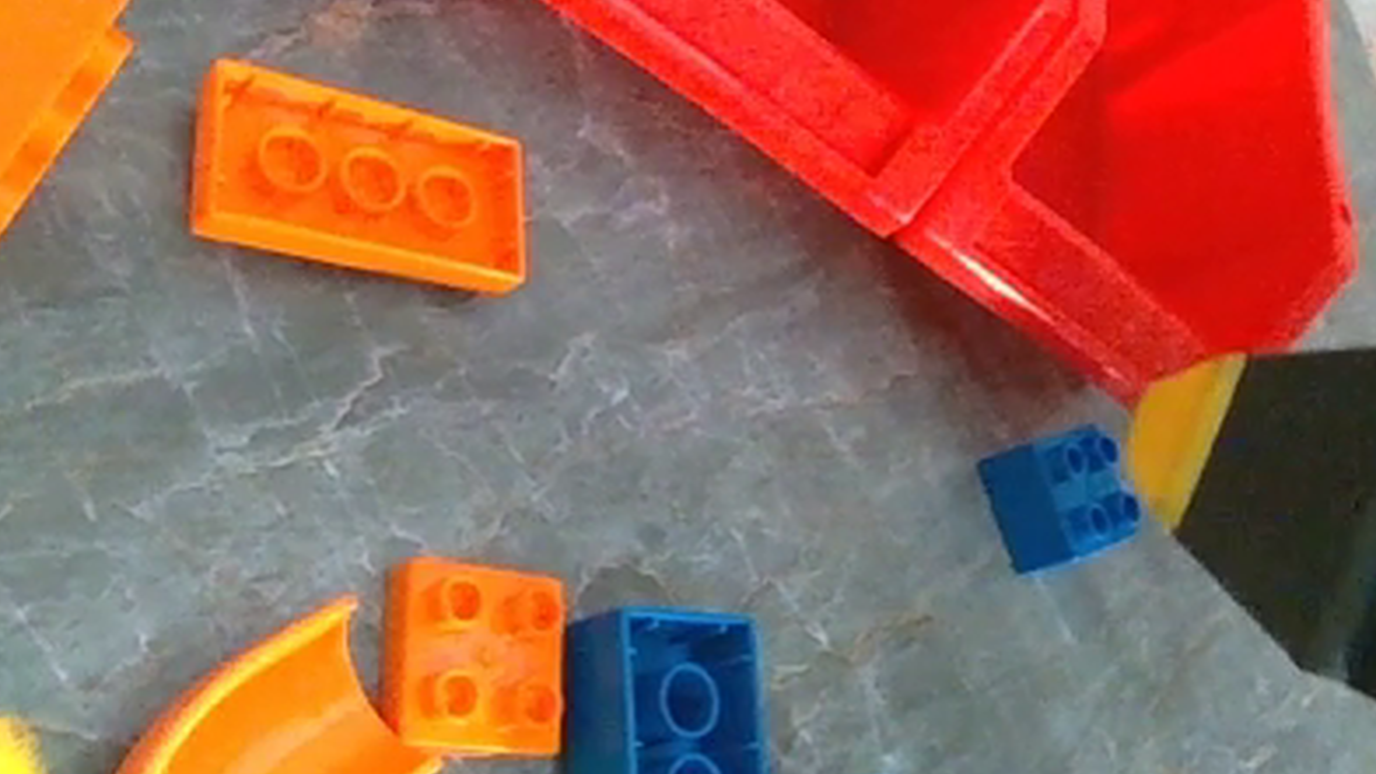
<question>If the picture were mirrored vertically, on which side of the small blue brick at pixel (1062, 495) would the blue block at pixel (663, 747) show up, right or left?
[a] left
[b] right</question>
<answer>[a] left</answer>
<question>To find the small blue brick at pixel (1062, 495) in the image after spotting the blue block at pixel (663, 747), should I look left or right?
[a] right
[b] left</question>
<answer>[a] right</answer>
